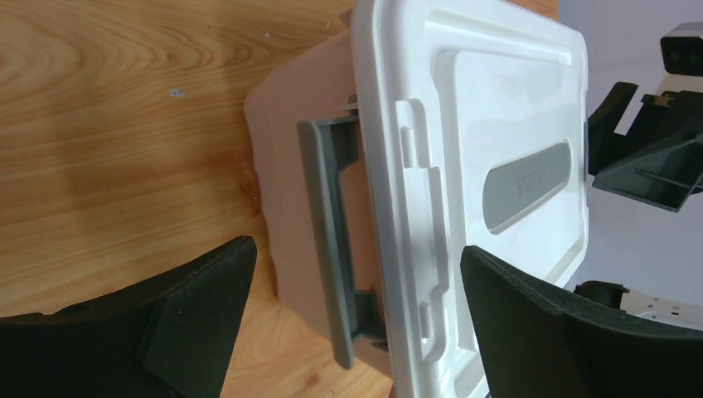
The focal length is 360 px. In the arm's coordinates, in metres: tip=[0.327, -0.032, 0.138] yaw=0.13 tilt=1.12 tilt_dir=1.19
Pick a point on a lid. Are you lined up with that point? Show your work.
Lid: pixel (469, 66)
Where the gripper would land if it went straight down: (356, 247)
Gap right in the image ≈ 0.046 m
Gap up in the image ≈ 0.084 m
Image right, in the arm's axes = (cos(yaw), sin(yaw)) = (cos(0.13), sin(0.13)) = (0.992, 0.130)
Image up, in the arm's axes = (-sin(yaw), cos(yaw)) = (-0.130, 0.992)
Move = gap right × image right + gap up × image up = 0.046 × (0.992, 0.130) + 0.084 × (-0.130, 0.992) = (0.035, 0.089) m
Goal = tip + move = (0.327, -0.032) + (0.035, 0.089) = (0.362, 0.057) m
Distance to move = √(0.035² + 0.089²) = 0.096 m
Lined up (within 0.02 m)? 0.096 ≥ 0.02, so no
